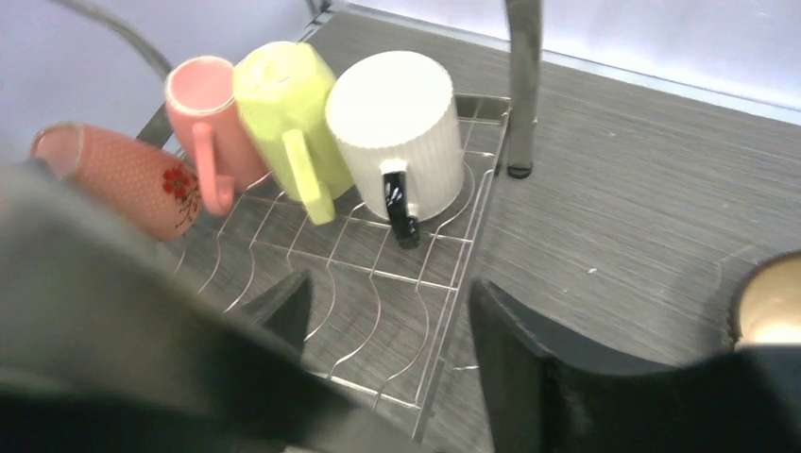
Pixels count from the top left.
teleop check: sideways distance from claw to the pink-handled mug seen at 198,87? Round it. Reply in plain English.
To line the gripper up with the pink-handled mug seen at 198,87, it needs to move 6 inches to the left.
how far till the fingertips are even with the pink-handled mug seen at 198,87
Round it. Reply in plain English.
The gripper's remaining advance to be level with the pink-handled mug seen at 198,87 is 8 inches.
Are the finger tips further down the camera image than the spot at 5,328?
No.
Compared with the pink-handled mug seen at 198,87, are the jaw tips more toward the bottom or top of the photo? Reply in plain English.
The jaw tips are closer to the bottom edge than the pink-handled mug seen at 198,87.
